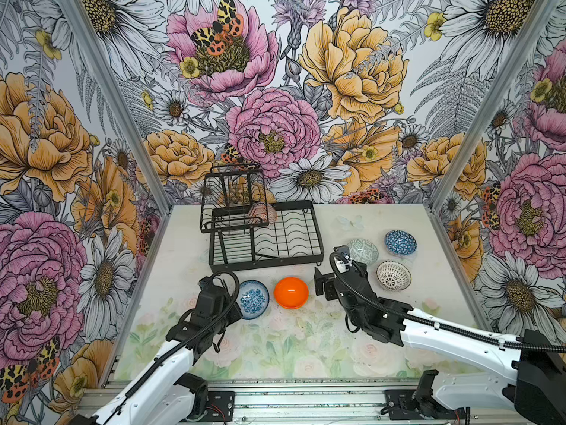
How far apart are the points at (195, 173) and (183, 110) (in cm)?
26.0
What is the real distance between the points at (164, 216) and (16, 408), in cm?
80.2
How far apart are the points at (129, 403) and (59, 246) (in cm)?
45.6
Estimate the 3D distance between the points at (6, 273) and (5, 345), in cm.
14.4
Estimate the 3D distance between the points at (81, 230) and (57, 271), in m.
0.130
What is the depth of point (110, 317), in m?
0.889
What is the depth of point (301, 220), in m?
1.156
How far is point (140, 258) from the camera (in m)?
1.072
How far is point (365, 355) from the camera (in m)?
0.841
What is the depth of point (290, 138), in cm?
103.1
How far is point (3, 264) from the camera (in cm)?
55.8
